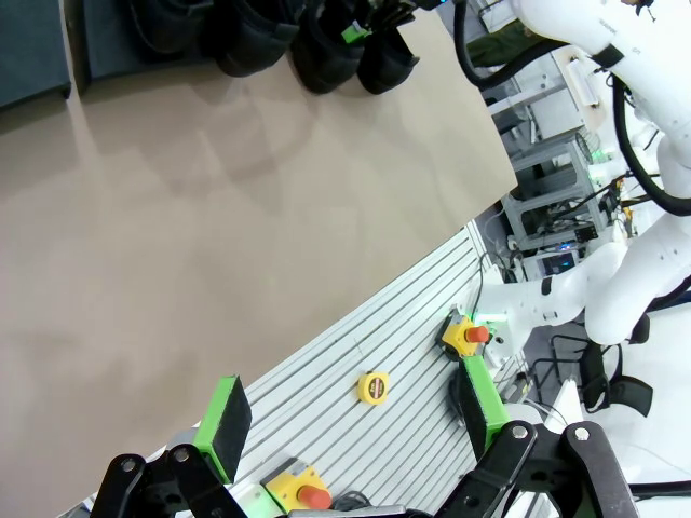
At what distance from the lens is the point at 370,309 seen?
74.7 cm

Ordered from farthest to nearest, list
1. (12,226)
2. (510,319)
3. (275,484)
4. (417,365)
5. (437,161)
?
1. (510,319)
2. (417,365)
3. (437,161)
4. (275,484)
5. (12,226)

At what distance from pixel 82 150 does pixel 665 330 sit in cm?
392.9

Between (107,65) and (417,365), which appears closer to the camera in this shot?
(107,65)

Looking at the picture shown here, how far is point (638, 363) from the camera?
270.9 cm

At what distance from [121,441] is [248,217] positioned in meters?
0.296

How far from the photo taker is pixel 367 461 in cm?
68.4

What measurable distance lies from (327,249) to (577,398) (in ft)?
3.688

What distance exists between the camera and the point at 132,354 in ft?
1.146

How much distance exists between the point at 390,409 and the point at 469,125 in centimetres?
65.3

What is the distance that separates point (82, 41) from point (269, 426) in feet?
1.927

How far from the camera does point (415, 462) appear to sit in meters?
0.762

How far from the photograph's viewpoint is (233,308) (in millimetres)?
431

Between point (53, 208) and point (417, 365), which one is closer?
point (53, 208)

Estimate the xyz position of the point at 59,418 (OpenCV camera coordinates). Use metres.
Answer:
(-0.279, 0.148, 0.286)

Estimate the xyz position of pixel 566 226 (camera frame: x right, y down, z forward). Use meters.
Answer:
(1.579, -0.285, 2.519)

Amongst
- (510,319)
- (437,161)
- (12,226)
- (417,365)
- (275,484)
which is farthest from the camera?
(510,319)

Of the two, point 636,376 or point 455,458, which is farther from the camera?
point 636,376

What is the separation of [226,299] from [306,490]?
1.035 ft

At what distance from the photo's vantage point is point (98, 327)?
332mm

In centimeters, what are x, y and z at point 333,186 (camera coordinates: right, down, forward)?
(-2.1, -11.4, 55.6)

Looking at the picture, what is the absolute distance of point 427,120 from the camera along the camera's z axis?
2.424ft

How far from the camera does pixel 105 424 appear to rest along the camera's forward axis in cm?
31.5
